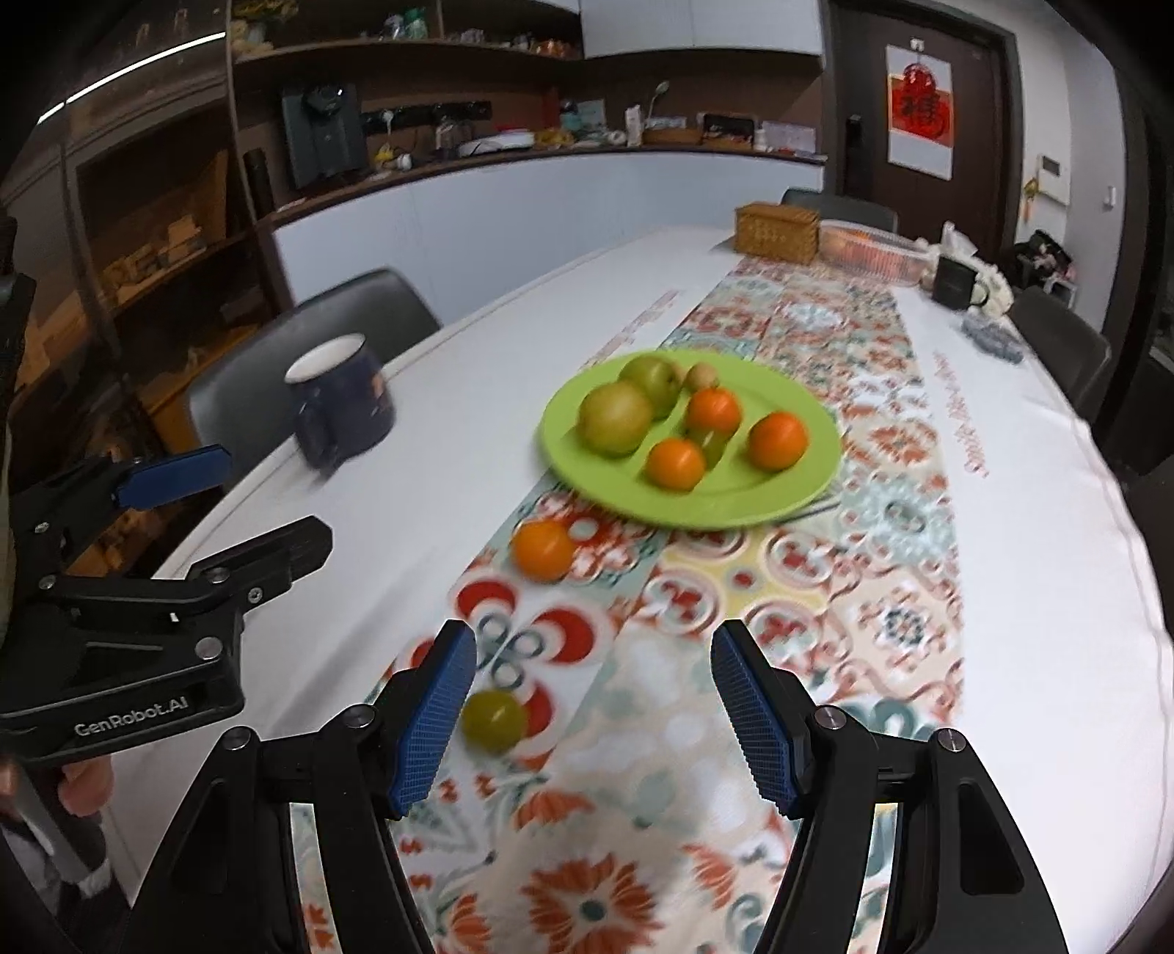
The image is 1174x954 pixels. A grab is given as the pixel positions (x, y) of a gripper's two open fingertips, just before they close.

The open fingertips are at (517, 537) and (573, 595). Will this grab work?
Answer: Yes

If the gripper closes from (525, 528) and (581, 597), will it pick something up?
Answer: Yes

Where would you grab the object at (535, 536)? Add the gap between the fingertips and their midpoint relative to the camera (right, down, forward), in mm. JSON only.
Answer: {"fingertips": [[499, 575], [594, 550]], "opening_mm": 54, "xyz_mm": [-26, 32, 250]}

